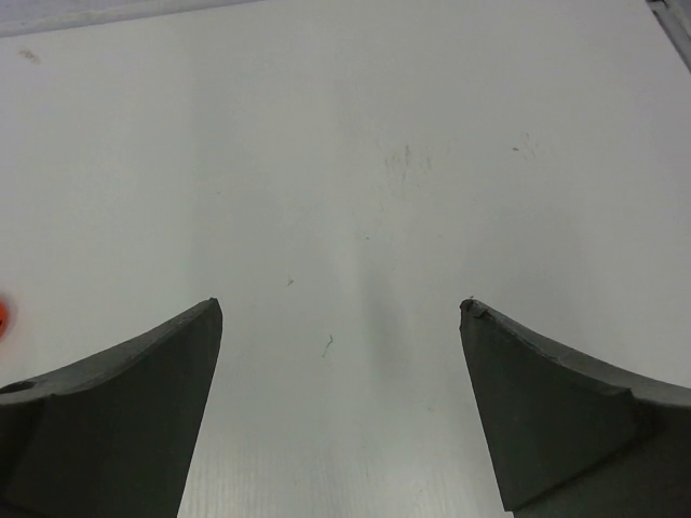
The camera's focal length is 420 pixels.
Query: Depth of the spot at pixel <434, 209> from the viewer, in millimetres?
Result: 346
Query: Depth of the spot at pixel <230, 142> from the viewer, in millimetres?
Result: 385
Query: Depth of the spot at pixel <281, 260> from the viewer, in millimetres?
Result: 335
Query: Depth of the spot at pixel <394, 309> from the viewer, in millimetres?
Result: 315
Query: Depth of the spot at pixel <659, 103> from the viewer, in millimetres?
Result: 378
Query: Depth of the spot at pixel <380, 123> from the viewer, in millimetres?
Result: 385
